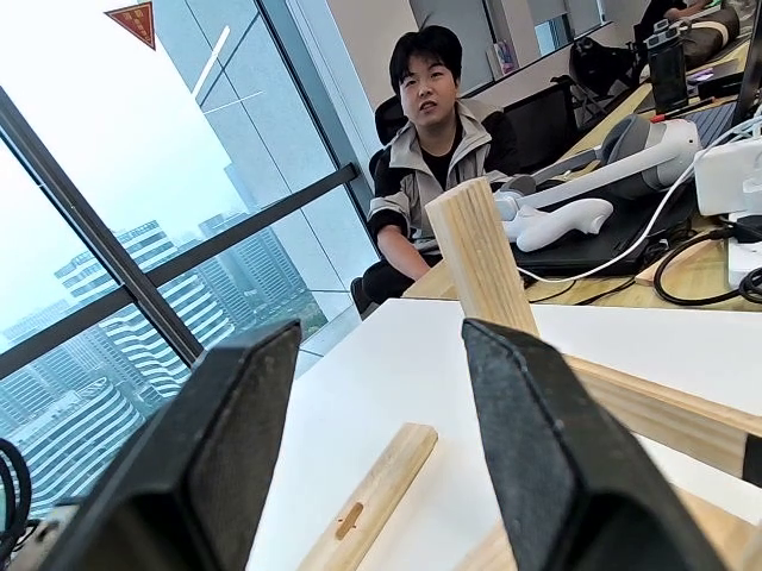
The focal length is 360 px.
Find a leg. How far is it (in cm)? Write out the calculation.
Location: (478, 250)
Endpoints: (451, 275), (512, 255)
Apparent size = √((512 - 451)² + (275 - 255)²) = 64 px
True size ≈ 3.8 cm
Distance from the camera = focal length · true size / apparent size = 360 · 3.8 / 64 = 21.4 cm
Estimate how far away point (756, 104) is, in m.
0.64
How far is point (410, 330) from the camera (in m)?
0.57
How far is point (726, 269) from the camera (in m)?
0.39
